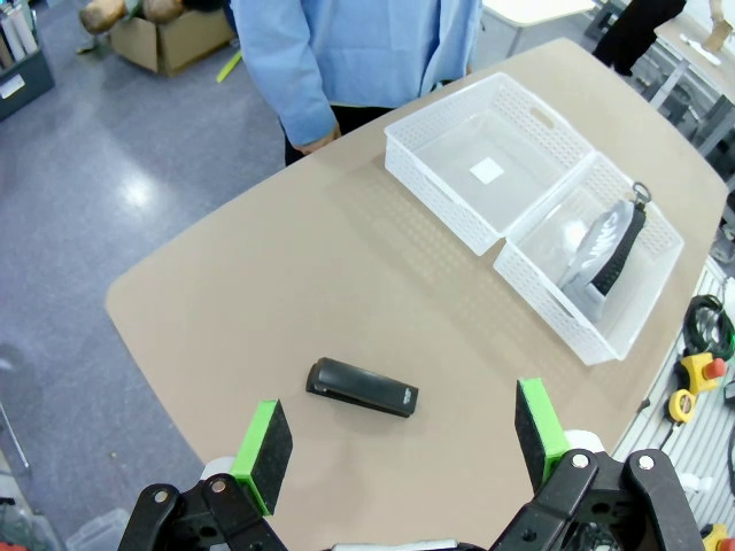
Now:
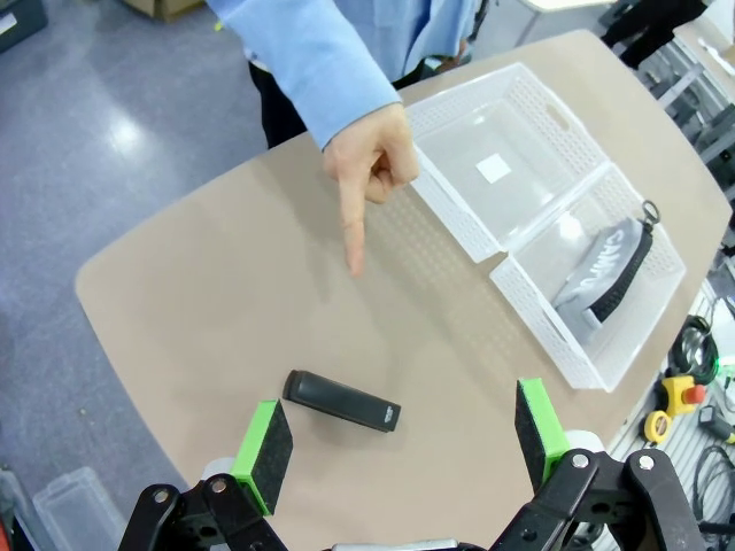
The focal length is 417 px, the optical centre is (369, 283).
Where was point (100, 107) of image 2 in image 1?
[112, 162]
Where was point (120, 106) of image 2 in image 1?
[131, 159]
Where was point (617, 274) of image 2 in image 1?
[613, 249]
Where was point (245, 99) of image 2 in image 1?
[252, 145]
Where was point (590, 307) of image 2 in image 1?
[592, 281]
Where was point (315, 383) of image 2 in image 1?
[334, 371]
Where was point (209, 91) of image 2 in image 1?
[216, 140]
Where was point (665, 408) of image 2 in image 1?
[687, 386]
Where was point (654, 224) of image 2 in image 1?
[646, 203]
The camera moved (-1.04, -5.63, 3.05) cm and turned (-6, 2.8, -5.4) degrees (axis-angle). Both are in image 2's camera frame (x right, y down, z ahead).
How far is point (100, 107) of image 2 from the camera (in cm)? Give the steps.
In image 1: (112, 162)
Lens distortion: too large to triangulate
Estimated depth ≈ 145.3 cm
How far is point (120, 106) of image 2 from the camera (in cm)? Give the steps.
In image 1: (131, 159)
Lens distortion: too large to triangulate
Estimated depth ≈ 147.1 cm
